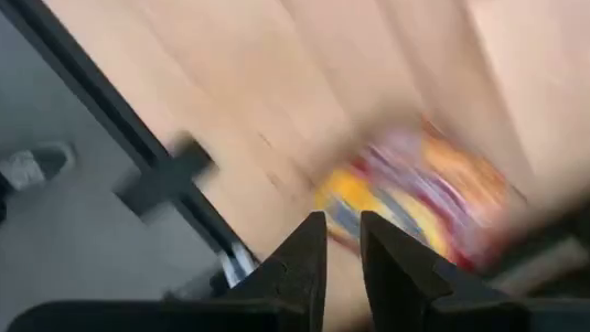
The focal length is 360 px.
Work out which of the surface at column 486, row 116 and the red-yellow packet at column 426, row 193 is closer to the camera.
The red-yellow packet at column 426, row 193.
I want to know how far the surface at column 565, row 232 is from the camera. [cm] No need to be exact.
24 cm.
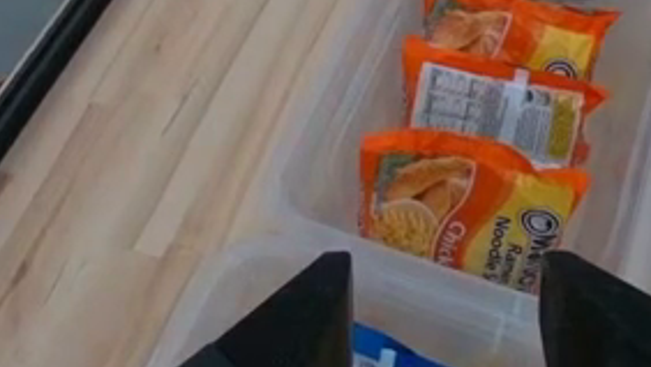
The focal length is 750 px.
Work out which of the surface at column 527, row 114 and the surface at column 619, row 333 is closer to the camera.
The surface at column 619, row 333.
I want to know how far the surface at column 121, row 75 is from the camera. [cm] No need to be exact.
62 cm.
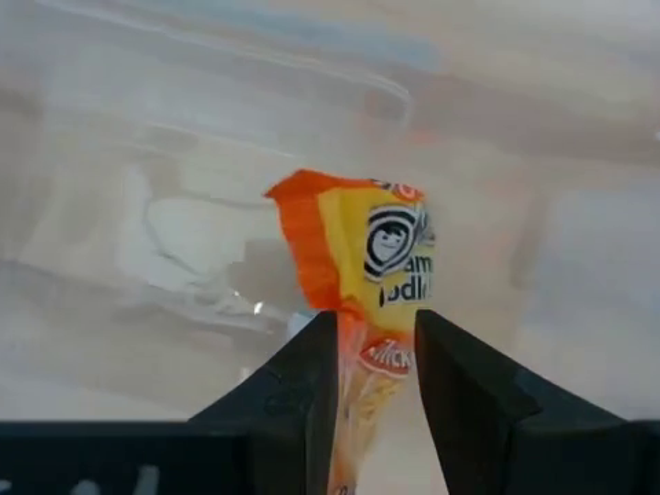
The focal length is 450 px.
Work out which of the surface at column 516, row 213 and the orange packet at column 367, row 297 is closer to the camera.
The orange packet at column 367, row 297.
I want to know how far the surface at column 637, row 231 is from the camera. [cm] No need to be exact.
22 cm.
